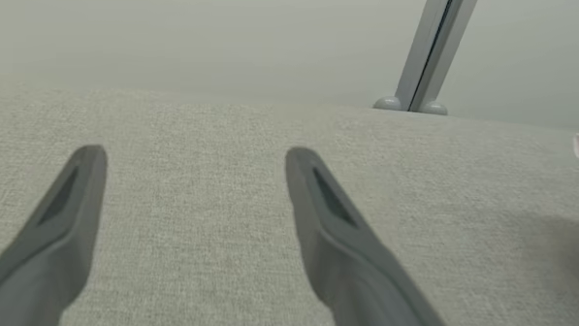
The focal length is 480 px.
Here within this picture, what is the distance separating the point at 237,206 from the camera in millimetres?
270

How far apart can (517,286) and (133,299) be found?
7.36 inches

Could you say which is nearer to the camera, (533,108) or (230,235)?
(230,235)

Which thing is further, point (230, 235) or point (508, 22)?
point (508, 22)

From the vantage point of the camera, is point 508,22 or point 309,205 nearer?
point 309,205

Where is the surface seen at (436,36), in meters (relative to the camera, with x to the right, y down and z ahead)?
(0.207, -0.181, 0.704)

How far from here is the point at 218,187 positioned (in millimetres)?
281

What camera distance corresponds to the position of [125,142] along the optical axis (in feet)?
1.003

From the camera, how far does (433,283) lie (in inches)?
9.75

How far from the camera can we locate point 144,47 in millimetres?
657

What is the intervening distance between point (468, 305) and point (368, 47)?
0.508m

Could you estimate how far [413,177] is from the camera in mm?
328

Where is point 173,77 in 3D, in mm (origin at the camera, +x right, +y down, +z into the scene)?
(-173, -129, 688)

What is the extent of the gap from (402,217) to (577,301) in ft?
0.293

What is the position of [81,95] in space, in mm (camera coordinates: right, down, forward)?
(-167, -54, 359)

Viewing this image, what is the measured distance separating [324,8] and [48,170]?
483 mm

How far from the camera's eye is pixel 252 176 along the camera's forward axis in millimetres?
298

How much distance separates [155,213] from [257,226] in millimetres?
55

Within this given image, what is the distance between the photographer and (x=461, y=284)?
0.252 metres

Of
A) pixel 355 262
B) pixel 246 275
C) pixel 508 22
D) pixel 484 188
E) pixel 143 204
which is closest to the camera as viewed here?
pixel 355 262

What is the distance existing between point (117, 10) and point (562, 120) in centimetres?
69.1

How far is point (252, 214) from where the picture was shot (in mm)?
265

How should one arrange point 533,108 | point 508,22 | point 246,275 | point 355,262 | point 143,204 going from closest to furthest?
point 355,262 → point 246,275 → point 143,204 → point 508,22 → point 533,108
